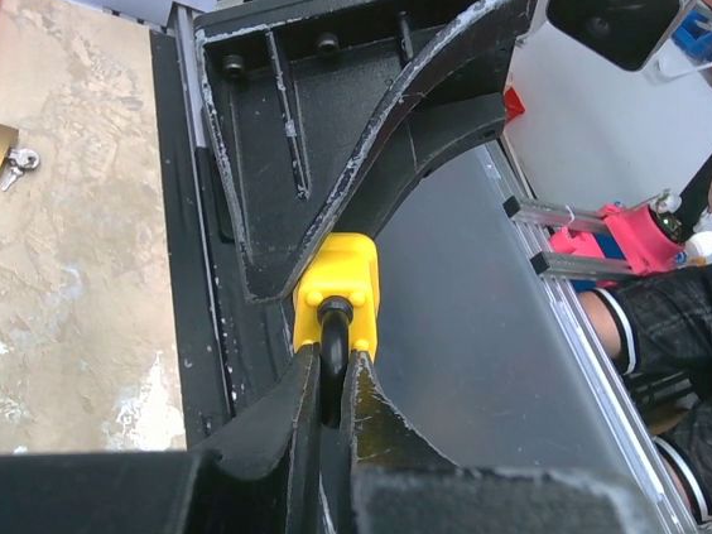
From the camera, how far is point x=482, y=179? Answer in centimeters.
That's 84.5 centimeters.
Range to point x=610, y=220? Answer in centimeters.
Depth: 94.5 centimeters.
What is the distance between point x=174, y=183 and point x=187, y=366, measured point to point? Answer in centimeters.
Best guess: 20.3 centimeters.
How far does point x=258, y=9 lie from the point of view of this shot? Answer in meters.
Roughly 0.145 meters.
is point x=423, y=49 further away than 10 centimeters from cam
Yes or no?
Yes
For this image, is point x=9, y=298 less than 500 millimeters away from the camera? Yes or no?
Yes
